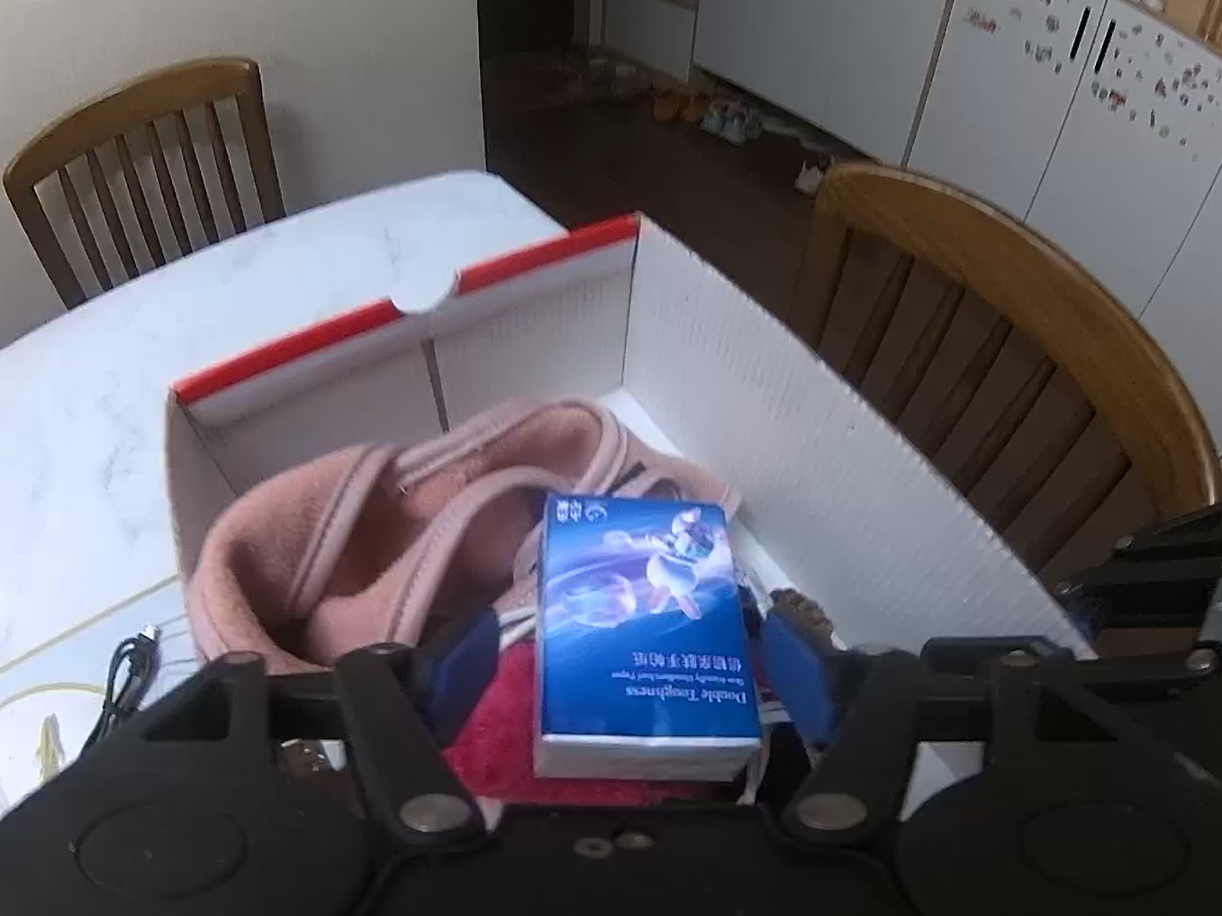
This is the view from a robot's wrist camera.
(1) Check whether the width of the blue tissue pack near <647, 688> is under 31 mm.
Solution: No.
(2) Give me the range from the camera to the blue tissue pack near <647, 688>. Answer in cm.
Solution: 14.5 cm.
